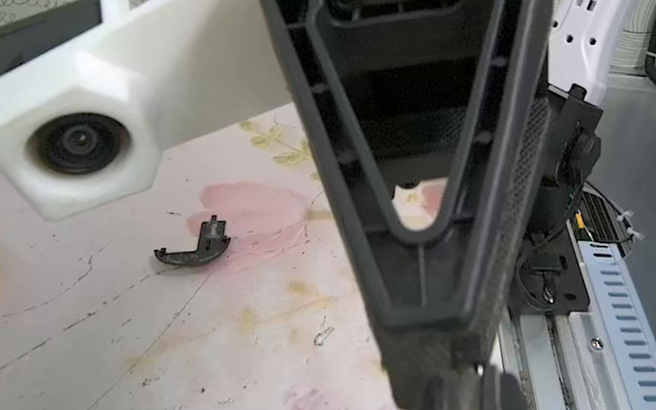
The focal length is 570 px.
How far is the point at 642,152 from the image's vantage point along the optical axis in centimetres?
61.6

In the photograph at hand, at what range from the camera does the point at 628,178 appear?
1.917ft

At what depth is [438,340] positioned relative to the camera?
0.095 metres

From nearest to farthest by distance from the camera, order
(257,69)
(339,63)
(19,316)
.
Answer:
(339,63), (257,69), (19,316)

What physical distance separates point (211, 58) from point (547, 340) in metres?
0.383

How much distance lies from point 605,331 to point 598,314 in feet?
0.050

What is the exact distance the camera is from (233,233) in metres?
0.538

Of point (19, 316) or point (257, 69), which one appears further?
point (19, 316)

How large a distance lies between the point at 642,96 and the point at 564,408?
465 mm

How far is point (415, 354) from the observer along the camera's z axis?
100 mm

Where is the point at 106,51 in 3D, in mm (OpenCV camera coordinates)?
(-53, -37, 156)

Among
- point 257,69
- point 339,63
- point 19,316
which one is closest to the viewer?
point 339,63

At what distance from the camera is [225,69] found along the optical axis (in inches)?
6.42

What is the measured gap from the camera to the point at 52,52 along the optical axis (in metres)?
0.157

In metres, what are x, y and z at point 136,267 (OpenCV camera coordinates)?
(-0.140, 0.039, 0.511)

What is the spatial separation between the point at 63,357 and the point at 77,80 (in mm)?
347

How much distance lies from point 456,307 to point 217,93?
100mm

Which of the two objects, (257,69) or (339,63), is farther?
(257,69)

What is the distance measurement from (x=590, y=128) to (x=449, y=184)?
361 millimetres

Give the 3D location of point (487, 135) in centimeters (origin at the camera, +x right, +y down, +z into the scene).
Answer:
(3.0, -1.2, 10.4)

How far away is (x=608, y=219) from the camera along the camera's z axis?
0.539 metres

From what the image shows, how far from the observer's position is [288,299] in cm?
48.8
